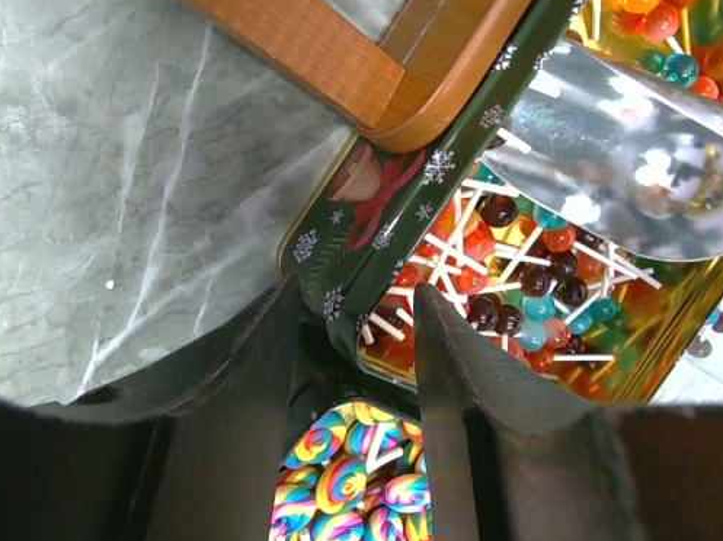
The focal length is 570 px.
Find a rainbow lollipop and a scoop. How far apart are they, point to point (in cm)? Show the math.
Rainbow lollipop: pixel (323, 439), depth: about 22.0 cm
Scoop: pixel (643, 162), depth: about 17.7 cm
Gap in the image plane: about 14.6 cm
Depth gap = 22.0 - 17.7 = 4.3 cm
Total distance = sqrt(gap in the image plane^2 + depth gap^2) = sqrt(14.6^2 + 4.3^2) = 15.2 cm
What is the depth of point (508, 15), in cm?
15.2
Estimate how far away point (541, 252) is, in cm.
24.4
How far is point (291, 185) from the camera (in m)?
0.185
